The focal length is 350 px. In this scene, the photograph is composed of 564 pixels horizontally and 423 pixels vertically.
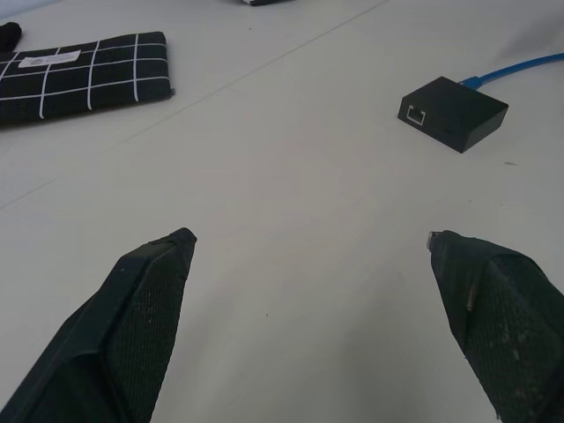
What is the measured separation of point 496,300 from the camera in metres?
0.069

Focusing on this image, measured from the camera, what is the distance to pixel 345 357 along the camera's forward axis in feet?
0.449

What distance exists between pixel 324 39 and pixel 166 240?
348 millimetres

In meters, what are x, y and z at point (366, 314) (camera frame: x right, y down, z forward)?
(0.035, 0.043, 0.146)

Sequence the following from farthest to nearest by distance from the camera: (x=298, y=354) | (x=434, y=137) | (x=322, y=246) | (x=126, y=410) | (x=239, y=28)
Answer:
(x=239, y=28)
(x=434, y=137)
(x=322, y=246)
(x=298, y=354)
(x=126, y=410)

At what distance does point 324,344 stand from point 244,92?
0.781ft

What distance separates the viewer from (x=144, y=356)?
0.067m

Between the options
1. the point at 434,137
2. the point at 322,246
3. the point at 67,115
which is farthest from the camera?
the point at 67,115

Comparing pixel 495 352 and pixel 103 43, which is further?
pixel 103 43

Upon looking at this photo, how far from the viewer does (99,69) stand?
0.320 meters

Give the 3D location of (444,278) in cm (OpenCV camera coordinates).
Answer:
(4.3, 1.7, 9.1)

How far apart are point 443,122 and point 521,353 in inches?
8.05

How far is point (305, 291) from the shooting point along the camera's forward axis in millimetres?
165

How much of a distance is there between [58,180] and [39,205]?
2.5 centimetres

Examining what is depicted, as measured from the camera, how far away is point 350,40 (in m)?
0.366

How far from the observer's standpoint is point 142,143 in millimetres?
270

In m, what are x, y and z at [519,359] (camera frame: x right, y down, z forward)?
(0.044, 0.027, 0.063)

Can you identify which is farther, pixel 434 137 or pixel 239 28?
pixel 239 28

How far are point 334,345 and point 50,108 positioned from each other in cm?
29.8

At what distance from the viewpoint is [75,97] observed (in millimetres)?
295

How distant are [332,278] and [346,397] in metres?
0.055

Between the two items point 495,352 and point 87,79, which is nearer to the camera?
point 495,352

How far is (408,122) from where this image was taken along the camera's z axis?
0.258m
